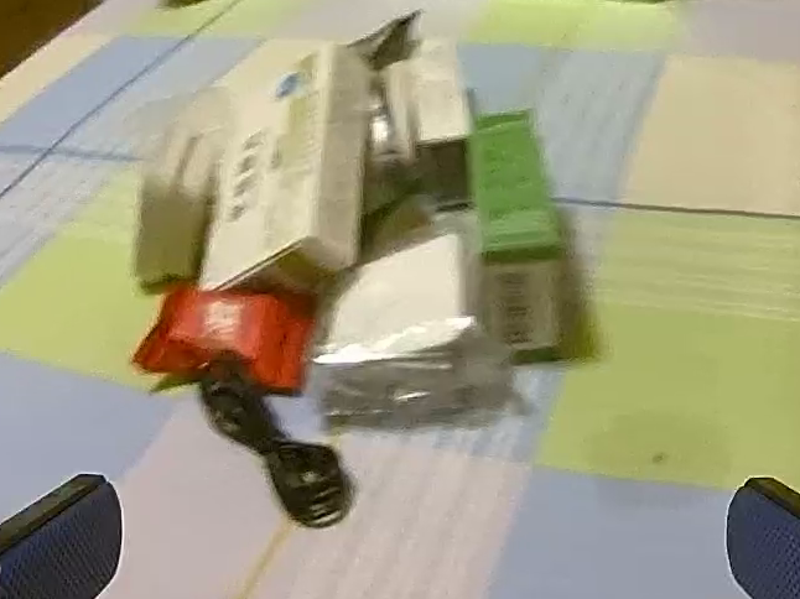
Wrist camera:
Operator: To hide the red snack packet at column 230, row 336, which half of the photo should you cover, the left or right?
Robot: left
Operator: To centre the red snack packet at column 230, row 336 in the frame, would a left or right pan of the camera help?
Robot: left
